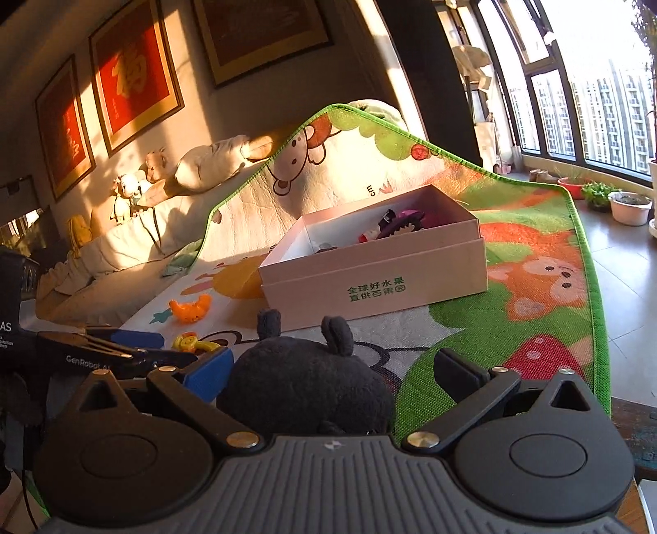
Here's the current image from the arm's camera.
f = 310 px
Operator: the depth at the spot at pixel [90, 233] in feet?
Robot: Approximately 5.8 feet
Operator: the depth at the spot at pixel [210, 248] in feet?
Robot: Approximately 3.2 feet
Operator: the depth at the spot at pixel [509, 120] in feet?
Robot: Approximately 9.8 feet
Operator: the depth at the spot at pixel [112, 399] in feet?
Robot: Approximately 0.2 feet
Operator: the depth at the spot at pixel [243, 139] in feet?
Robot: Approximately 4.3 feet
